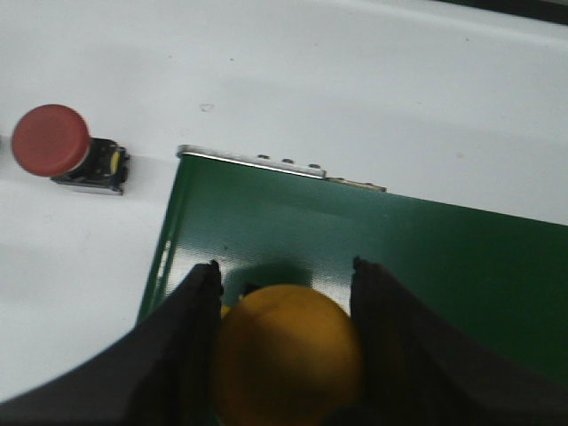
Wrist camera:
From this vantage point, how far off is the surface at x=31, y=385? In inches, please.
around 10.6in
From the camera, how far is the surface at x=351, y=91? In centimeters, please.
around 31.7cm
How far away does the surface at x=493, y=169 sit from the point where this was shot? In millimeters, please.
around 308mm
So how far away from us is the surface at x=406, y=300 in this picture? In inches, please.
around 3.5in
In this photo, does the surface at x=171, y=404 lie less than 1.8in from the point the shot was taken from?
no
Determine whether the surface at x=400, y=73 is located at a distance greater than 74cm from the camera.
no
